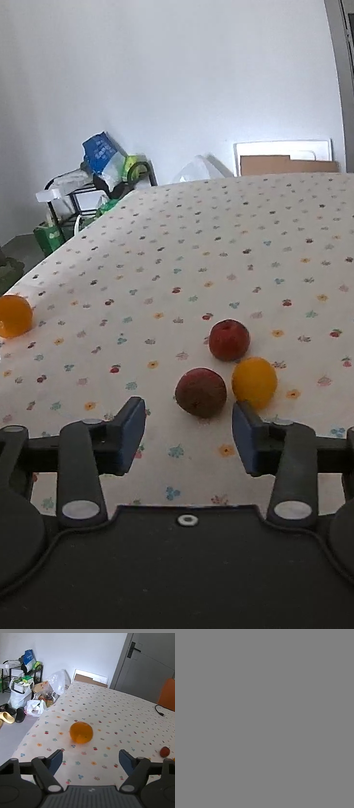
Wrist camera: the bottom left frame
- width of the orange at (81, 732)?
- 0.040 m
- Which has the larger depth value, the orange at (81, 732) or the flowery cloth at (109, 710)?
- The flowery cloth
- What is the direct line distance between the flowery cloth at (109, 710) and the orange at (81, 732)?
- 0.171 m
